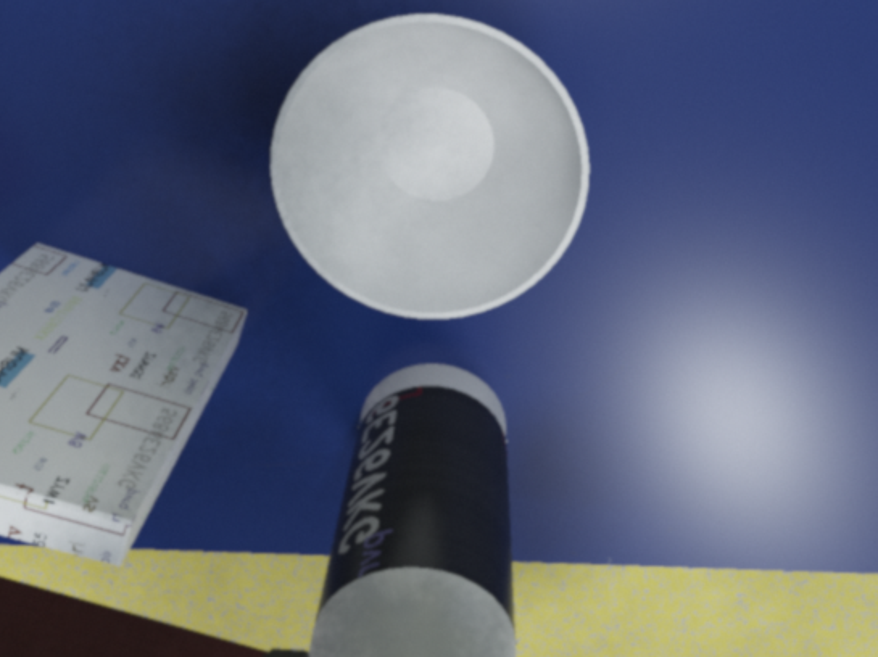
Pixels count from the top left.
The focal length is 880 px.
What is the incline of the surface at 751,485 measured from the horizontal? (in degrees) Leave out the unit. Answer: 0
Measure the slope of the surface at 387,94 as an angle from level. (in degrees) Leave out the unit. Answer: 46
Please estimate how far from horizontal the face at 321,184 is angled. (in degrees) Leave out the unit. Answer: 53
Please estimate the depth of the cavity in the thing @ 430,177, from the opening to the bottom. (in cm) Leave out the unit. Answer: 3.3
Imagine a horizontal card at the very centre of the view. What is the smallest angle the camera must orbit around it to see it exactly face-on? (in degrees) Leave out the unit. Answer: 28
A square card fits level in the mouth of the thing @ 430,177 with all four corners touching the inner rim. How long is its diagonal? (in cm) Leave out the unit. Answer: 8.8
